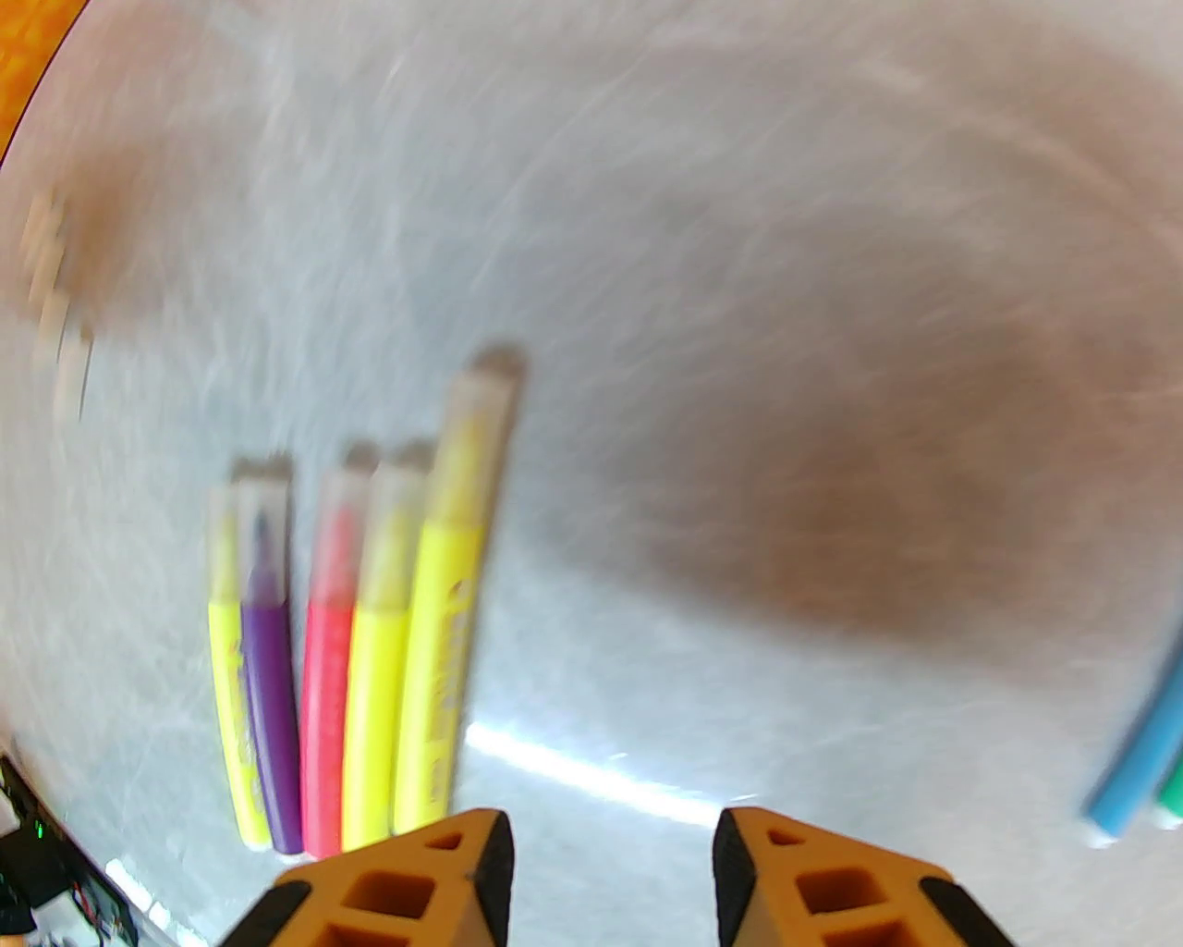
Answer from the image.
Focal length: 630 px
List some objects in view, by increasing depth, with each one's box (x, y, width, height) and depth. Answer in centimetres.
yellow highlighter: [341, 465, 83, 387]; 15.0 cm
yellow highlighter: [393, 370, 120, 463]; 15.3 cm
red marker: [301, 469, 68, 389]; 15.8 cm
purple marker: [238, 477, 65, 378]; 16.2 cm
yellow highlighter: [208, 486, 64, 365]; 16.2 cm

